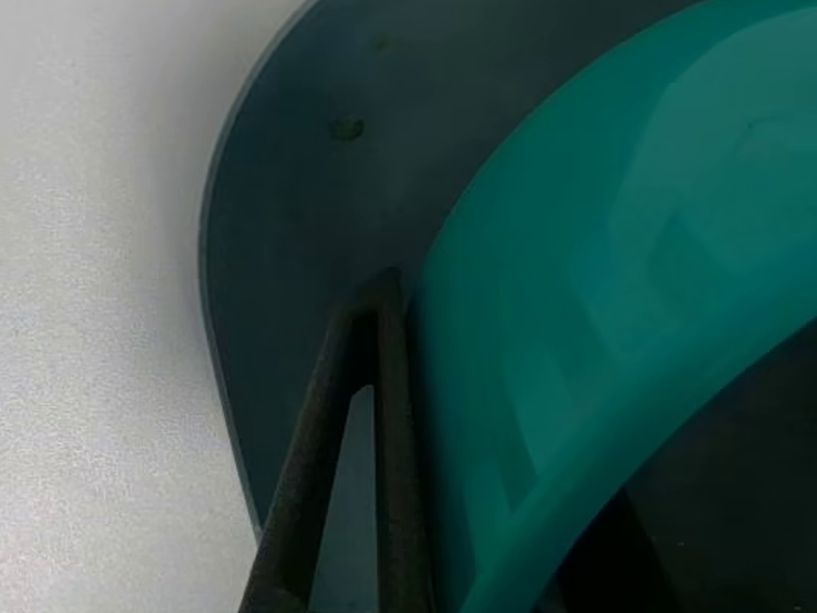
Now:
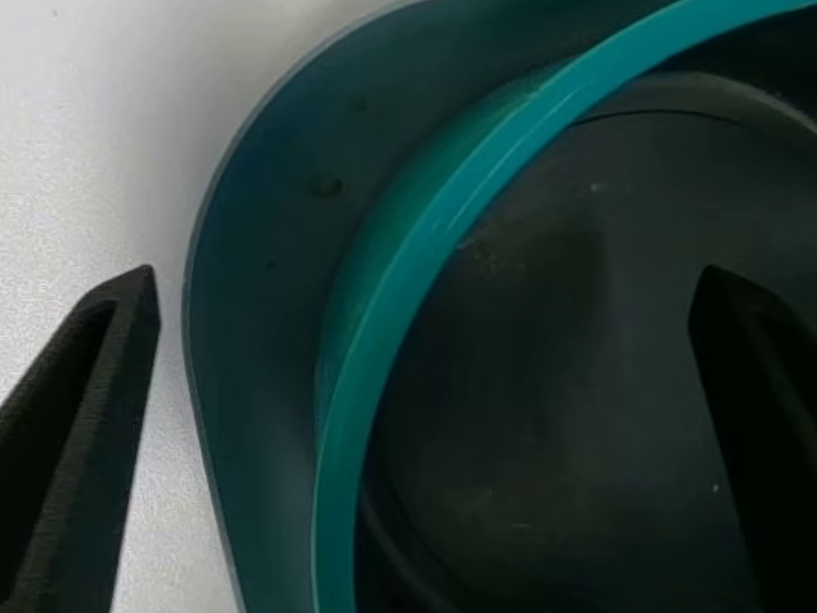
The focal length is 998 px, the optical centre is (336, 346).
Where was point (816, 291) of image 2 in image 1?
out of view
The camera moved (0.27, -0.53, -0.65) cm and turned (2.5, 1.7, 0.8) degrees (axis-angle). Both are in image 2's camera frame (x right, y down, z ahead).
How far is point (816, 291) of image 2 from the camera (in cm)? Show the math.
Match in image 1: out of view, so can't triangulate
Depth ~ 15.6 cm
